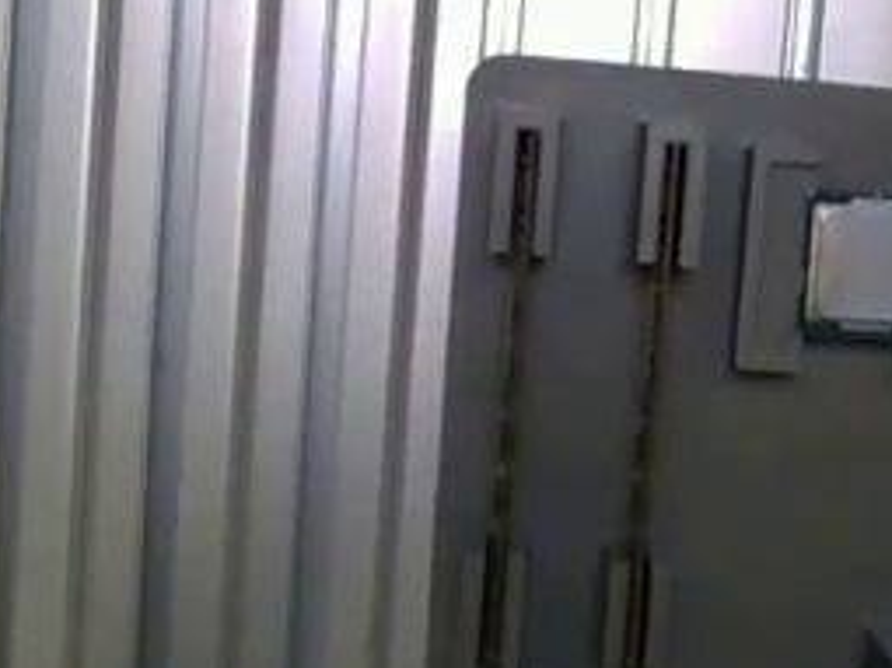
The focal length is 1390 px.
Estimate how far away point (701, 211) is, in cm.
34.6
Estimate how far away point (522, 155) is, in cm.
33.7
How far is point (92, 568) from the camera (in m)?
0.359
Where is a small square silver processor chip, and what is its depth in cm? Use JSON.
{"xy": [872, 250], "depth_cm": 35.0}
